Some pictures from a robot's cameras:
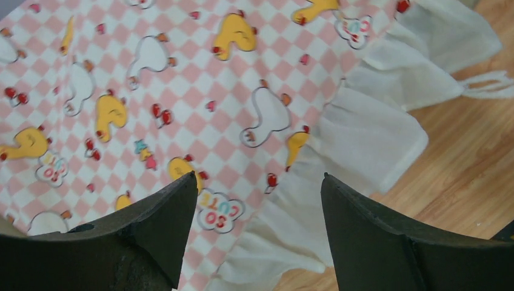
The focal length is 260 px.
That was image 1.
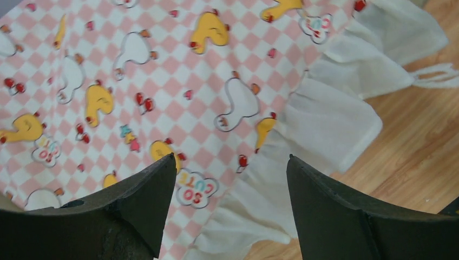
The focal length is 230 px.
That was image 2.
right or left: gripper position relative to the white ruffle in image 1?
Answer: left
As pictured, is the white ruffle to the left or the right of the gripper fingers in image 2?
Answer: right
